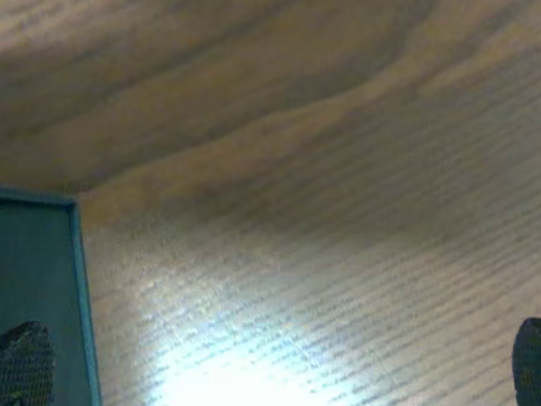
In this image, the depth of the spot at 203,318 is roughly 16.4 cm.
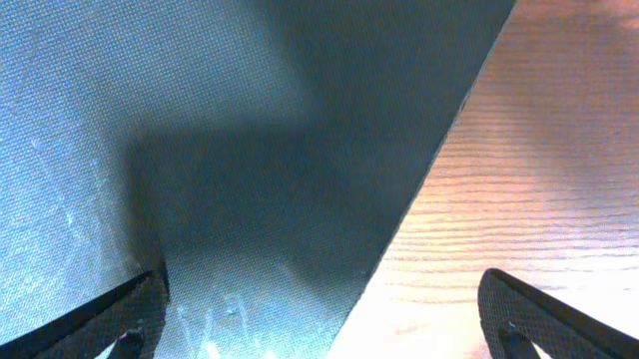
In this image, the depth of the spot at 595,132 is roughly 19.4 cm.
